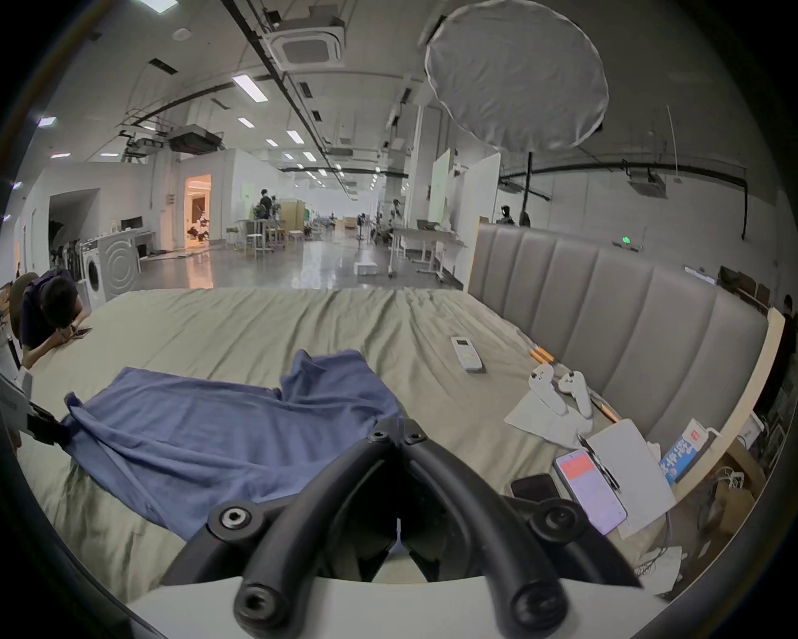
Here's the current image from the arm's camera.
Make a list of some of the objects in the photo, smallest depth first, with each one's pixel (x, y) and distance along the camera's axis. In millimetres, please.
black smartphone: [538, 488], 239 mm
white paper sheet: [531, 415], 379 mm
white game controller: [574, 384], 430 mm
white game controller: [540, 380], 450 mm
white remote control: [468, 357], 547 mm

